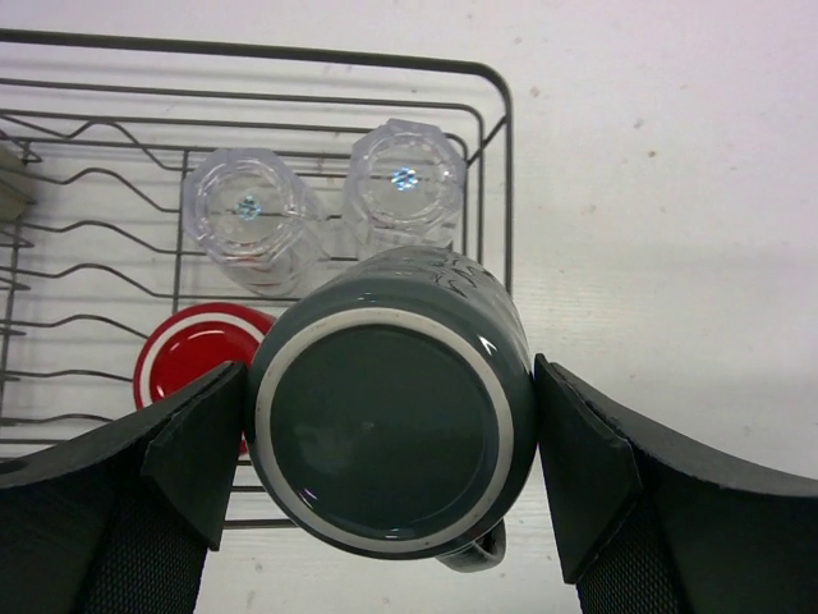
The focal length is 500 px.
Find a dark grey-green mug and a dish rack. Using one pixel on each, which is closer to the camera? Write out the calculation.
Dark grey-green mug: pixel (390, 421), depth ≈ 12.7 cm
Dish rack: pixel (109, 118), depth ≈ 37.1 cm
Comparison: 12.7 < 37.1
Closer to the camera: dark grey-green mug
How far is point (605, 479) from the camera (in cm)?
9.0
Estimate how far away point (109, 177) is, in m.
0.369
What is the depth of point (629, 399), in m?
0.380
